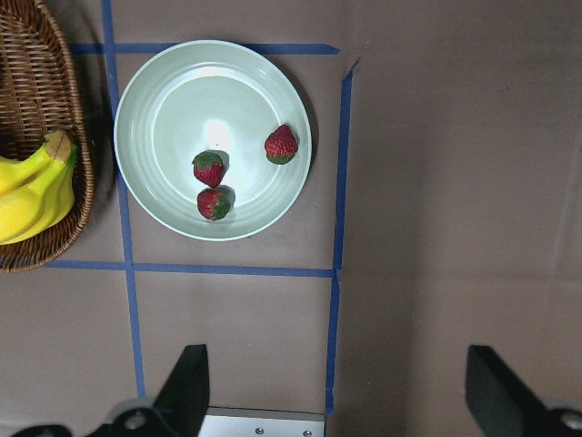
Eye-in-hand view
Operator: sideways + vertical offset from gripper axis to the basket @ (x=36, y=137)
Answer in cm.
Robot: 28.6 centimetres left, 11.2 centimetres up
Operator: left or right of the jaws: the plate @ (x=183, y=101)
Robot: left
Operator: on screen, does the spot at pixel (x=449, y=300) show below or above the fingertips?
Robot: above
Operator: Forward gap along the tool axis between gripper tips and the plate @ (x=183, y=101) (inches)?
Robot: 11.4 inches
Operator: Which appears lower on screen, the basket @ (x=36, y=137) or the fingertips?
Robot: the fingertips
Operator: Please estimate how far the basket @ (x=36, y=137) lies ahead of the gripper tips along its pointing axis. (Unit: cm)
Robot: 29.7 centimetres
